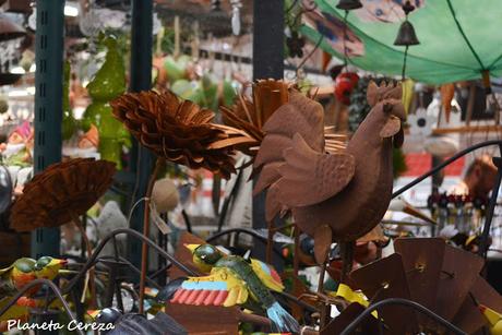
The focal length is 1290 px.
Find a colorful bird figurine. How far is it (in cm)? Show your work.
Pixel: (48, 267)
Edges: (34, 271), (67, 262)
Apparent span = √((67 - 34)² + (271 - 262)²) = 34 px
Physical span ≈ 6.4 cm
Distance from the camera = focal length × physical span / apparent span = 1290 × 6.4 / 34 = 242.8 cm
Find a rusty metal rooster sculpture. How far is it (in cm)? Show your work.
Pixel: (326, 172)
Edges: (266, 207), (404, 118)
Apparent span = √((404 - 266)² + (207 - 118)²) = 164 px
Physical span ≈ 27.4 cm
Distance from the camera = focal length × physical span / apparent span = 1290 × 27.4 / 164 = 215.5 cm
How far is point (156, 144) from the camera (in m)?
2.370
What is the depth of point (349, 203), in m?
2.138
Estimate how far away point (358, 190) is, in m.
2.131
